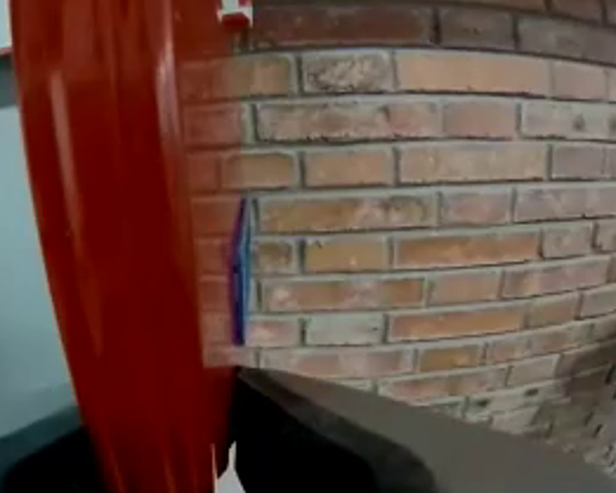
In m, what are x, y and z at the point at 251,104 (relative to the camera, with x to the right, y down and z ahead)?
(-0.064, -0.174, 0.414)

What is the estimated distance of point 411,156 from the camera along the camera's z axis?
18.53 inches

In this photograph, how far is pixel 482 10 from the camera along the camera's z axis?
1.359 feet

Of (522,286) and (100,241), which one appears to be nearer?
(100,241)

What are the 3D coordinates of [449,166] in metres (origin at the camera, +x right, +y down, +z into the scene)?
(0.194, -0.103, 0.485)

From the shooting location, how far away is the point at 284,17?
380mm

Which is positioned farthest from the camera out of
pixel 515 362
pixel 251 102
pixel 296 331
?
pixel 515 362

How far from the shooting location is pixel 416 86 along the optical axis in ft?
1.433

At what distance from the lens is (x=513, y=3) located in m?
0.416

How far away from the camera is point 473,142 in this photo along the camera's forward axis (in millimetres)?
478

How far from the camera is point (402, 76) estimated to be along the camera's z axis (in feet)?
1.410

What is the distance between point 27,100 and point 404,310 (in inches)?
22.10

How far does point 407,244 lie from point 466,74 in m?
0.239

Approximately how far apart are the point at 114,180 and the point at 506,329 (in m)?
0.682

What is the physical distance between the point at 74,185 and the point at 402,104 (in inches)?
18.12

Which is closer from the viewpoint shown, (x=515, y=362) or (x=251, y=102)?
(x=251, y=102)

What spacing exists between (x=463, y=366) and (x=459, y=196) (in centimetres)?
29.9

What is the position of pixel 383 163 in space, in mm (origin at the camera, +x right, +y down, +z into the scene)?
(100, -105, 468)

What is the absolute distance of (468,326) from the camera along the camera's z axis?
0.588 m

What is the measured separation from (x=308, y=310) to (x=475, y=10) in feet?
1.543

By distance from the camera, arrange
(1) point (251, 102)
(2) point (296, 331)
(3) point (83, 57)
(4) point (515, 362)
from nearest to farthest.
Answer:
(3) point (83, 57), (1) point (251, 102), (2) point (296, 331), (4) point (515, 362)

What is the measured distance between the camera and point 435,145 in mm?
470

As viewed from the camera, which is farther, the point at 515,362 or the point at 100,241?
the point at 515,362
